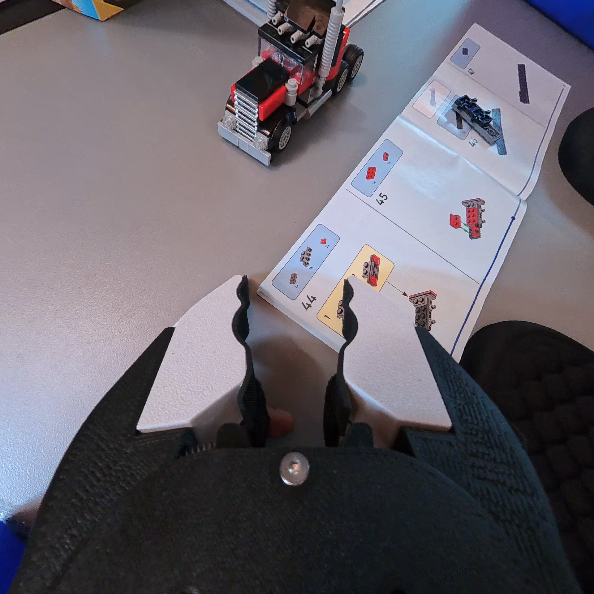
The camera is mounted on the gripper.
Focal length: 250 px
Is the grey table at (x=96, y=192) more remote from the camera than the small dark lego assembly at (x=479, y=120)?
No.
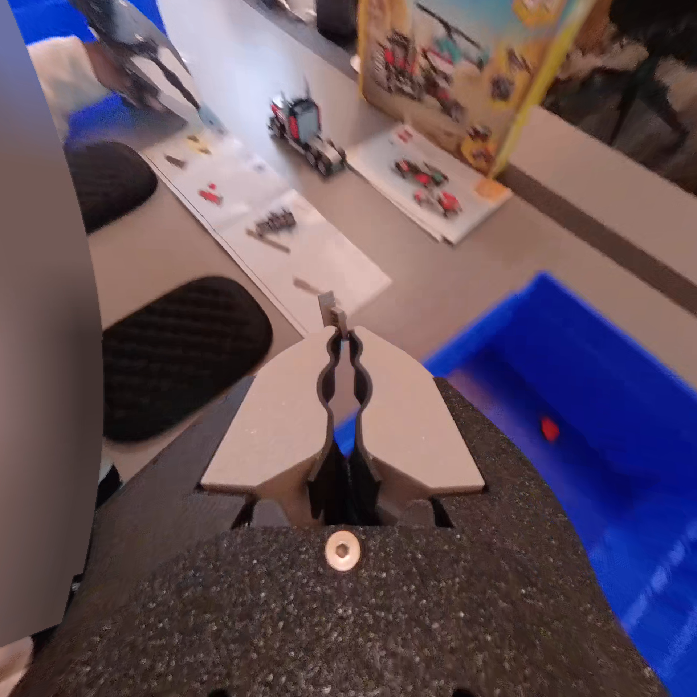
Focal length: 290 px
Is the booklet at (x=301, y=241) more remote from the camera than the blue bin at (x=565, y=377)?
Yes.
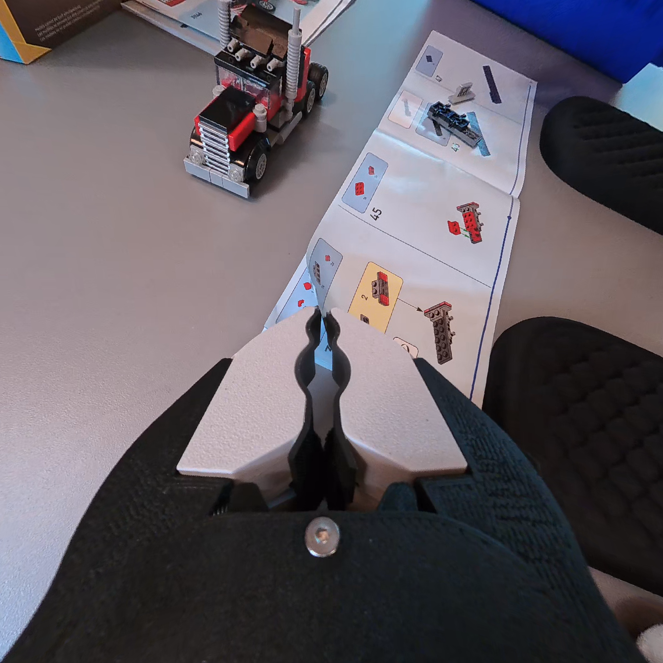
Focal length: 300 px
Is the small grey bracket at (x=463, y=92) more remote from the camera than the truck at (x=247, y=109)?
Yes.
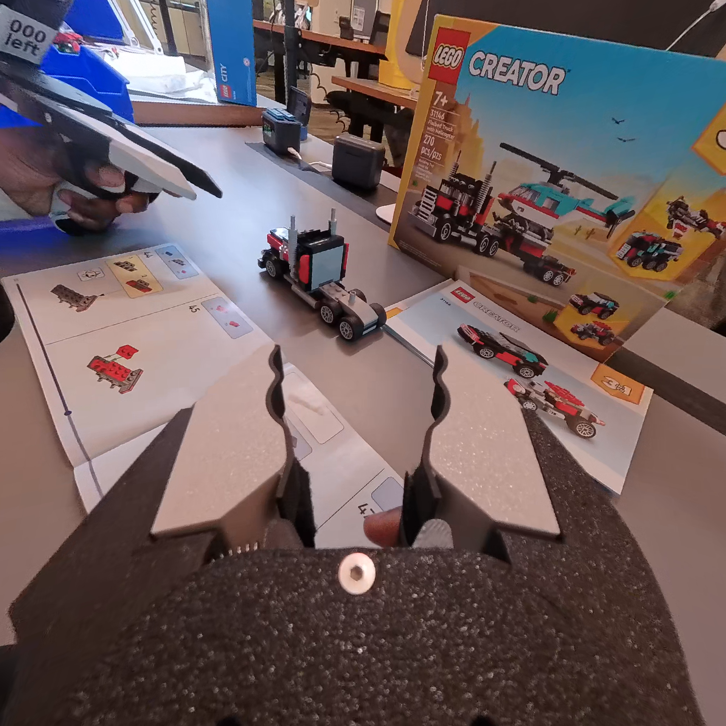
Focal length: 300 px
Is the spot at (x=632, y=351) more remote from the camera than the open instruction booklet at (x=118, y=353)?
Yes.
